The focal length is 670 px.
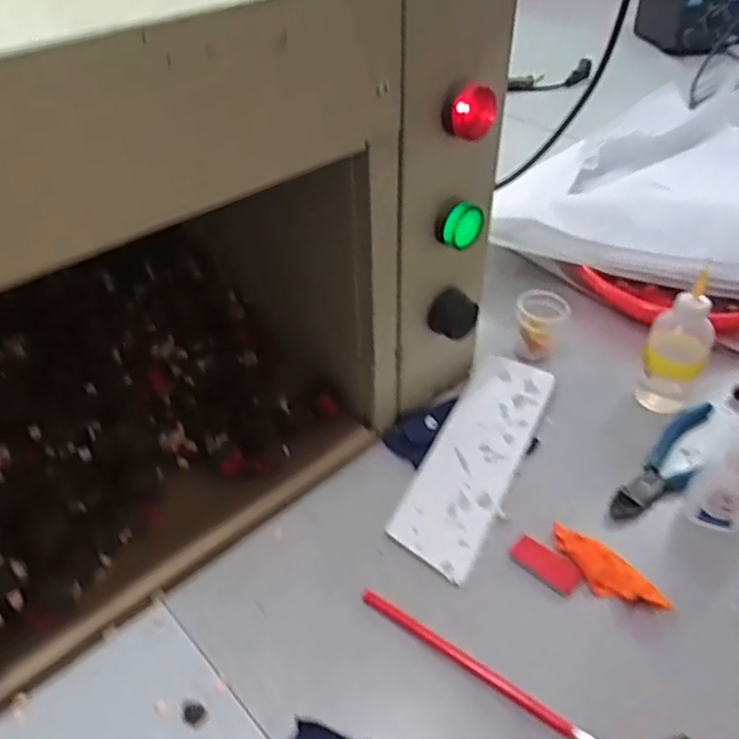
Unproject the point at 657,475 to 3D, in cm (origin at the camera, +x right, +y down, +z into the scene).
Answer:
(18.3, 6.8, 42.8)

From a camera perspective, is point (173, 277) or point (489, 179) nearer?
point (489, 179)

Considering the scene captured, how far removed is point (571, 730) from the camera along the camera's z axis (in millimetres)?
312

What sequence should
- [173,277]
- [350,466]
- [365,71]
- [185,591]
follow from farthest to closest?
[173,277]
[350,466]
[185,591]
[365,71]

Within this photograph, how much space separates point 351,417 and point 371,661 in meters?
0.161

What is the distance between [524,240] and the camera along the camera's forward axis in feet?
1.946

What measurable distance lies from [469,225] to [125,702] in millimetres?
313

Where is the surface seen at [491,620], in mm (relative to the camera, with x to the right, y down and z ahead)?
(65, 135, 361)

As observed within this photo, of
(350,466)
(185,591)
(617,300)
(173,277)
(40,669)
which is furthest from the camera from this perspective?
(617,300)

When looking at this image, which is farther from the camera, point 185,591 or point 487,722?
point 185,591

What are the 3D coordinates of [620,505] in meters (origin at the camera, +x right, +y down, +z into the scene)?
(0.155, 0.084, 0.415)

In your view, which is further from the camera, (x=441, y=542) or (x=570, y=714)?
(x=441, y=542)

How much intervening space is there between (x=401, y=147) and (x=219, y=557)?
0.830ft

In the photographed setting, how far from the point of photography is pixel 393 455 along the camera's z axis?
1.479 feet

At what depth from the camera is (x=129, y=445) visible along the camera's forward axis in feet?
1.351

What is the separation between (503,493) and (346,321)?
147mm

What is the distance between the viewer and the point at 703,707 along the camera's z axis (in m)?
0.323

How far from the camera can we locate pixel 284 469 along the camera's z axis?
0.420 meters

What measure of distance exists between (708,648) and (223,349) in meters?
0.353

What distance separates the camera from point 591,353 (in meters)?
0.531

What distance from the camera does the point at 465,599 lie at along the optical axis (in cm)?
37.1

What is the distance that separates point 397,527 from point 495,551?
60 mm

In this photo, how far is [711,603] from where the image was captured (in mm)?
376
